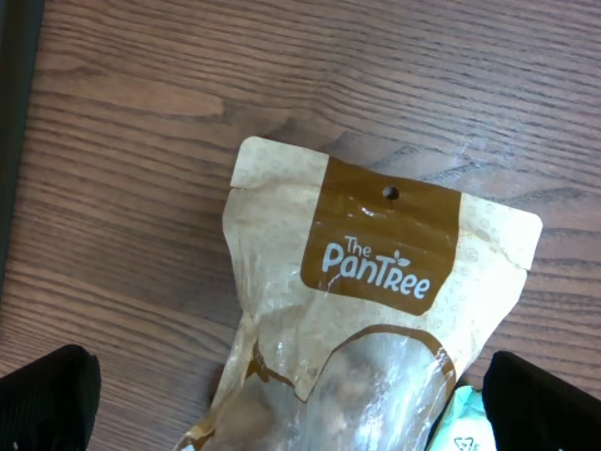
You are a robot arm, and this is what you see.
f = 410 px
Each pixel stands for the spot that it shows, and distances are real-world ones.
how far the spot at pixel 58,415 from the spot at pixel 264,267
4.4 in
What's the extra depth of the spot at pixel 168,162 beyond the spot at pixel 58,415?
5.6 in
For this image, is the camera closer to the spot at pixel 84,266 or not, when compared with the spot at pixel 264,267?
No
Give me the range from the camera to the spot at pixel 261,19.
8.2 in
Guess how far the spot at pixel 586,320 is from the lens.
8.3 in
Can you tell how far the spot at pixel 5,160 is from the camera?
8.5 in
